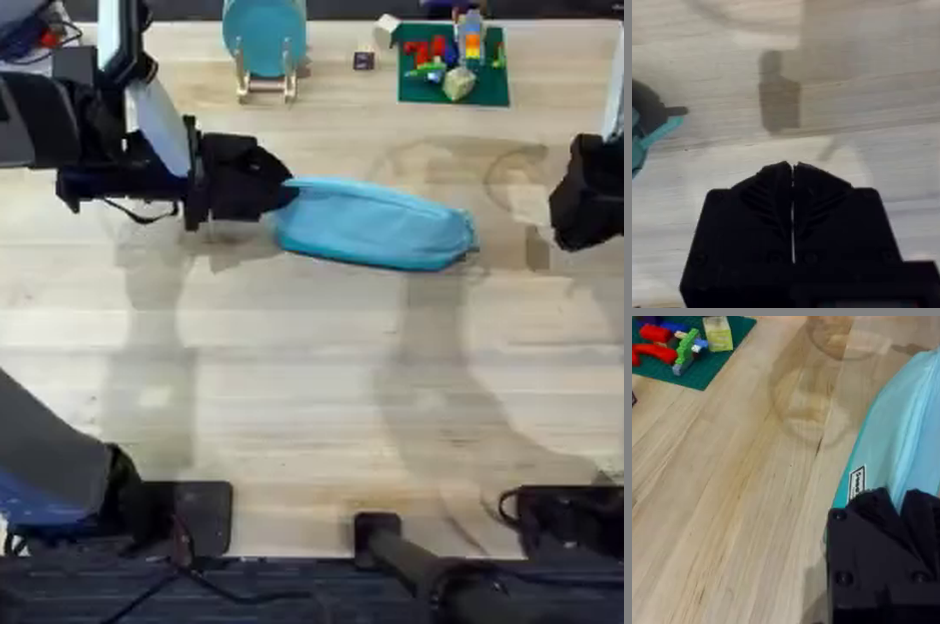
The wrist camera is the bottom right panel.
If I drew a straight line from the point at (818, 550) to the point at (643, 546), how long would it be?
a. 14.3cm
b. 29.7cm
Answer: a.
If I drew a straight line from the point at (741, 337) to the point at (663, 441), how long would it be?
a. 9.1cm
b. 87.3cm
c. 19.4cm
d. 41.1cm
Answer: c.
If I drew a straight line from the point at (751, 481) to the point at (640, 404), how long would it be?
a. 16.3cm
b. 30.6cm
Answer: a.
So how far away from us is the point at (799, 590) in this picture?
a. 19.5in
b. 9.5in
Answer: b.
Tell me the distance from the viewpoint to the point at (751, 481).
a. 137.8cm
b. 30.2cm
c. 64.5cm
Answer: b.
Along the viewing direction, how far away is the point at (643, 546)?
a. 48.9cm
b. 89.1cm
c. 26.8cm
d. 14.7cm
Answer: c.
